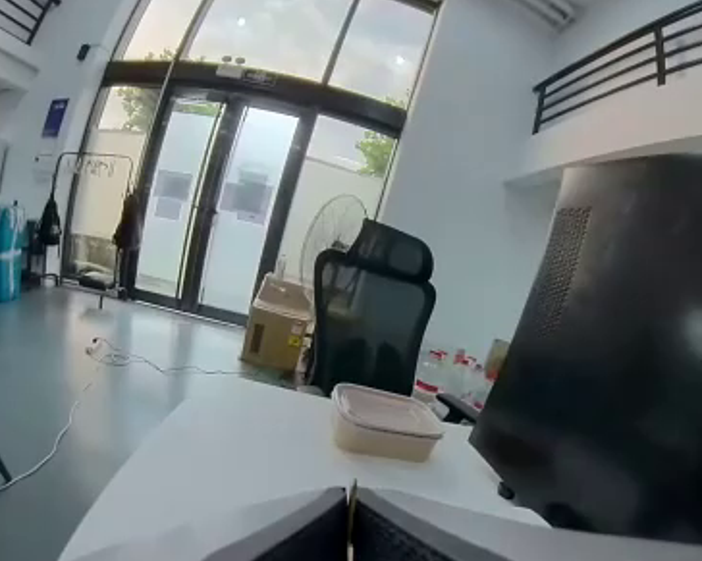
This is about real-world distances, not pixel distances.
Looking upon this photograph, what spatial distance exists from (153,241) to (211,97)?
166.3cm

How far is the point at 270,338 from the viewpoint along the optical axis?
2.25 metres

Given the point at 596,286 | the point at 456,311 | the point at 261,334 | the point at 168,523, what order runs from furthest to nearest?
the point at 456,311
the point at 261,334
the point at 596,286
the point at 168,523

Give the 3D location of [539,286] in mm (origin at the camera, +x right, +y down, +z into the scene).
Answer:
(270, -1, 382)

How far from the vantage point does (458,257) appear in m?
2.93

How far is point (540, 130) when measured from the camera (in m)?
2.79

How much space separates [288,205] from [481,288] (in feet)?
7.17

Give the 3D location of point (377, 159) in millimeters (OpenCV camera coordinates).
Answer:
(272, -1288, 3060)

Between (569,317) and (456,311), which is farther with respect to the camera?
(456,311)

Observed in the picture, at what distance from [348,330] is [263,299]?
1735mm

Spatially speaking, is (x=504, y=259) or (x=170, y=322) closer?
(x=170, y=322)

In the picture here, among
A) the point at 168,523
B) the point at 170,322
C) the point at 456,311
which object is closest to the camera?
the point at 168,523

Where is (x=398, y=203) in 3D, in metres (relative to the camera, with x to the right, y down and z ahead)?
(0.457, -0.760, 2.859)

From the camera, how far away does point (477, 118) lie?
2863 mm

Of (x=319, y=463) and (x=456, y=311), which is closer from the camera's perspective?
(x=319, y=463)

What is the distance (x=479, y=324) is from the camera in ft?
9.88

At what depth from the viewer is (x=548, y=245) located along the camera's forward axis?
1.260 ft

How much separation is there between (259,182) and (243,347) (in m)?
1.72

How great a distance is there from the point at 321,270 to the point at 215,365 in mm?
1563

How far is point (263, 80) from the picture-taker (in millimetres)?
2814

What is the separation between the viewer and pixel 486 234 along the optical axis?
2960mm

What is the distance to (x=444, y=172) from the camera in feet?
9.43

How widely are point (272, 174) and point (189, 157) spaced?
91.6 cm
